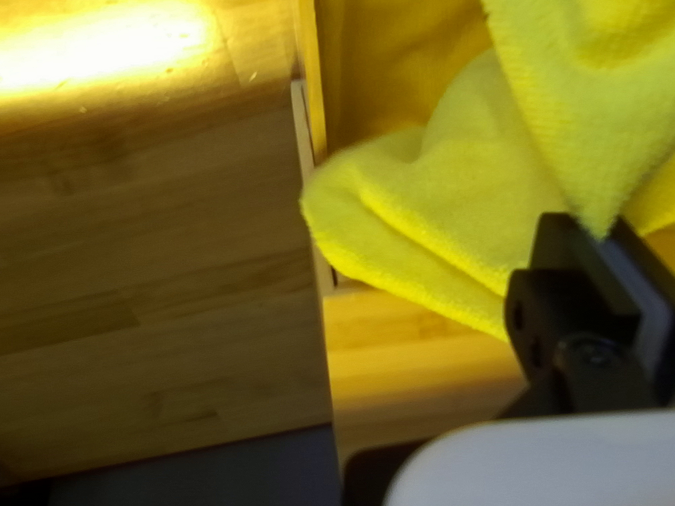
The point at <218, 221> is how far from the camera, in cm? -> 47.0
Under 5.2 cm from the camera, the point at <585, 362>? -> nope
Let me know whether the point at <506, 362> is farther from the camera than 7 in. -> yep
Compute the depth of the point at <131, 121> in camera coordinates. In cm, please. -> 40.4
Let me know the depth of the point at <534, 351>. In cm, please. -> 13.4
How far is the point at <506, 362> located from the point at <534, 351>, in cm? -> 17.7
